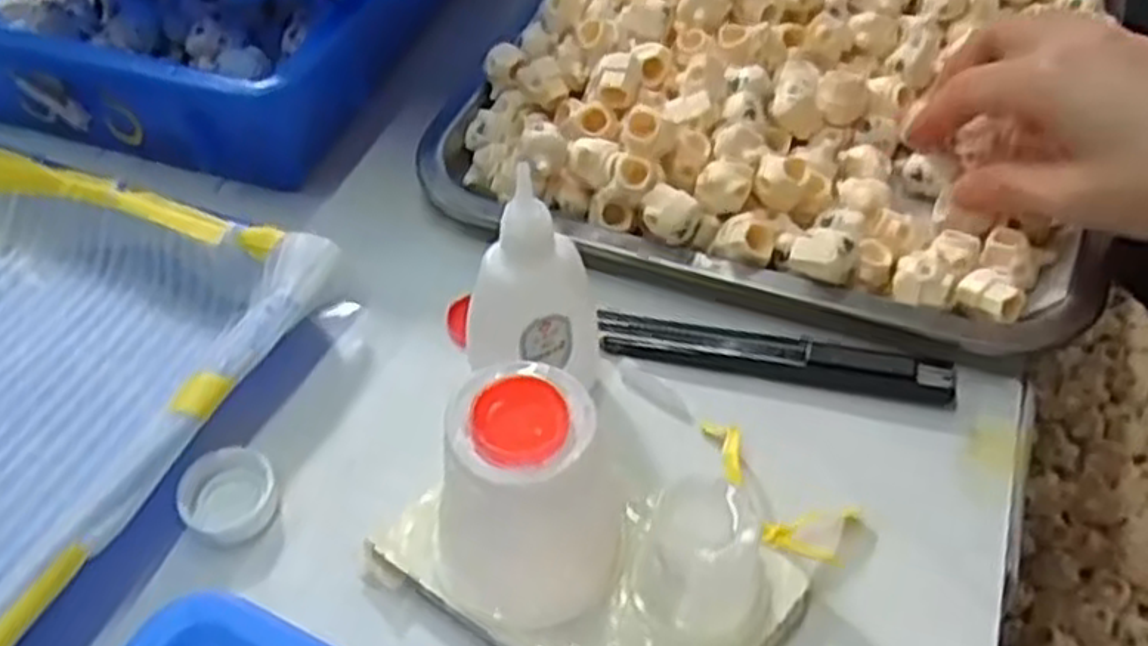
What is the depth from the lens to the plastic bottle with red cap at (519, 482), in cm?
28.1
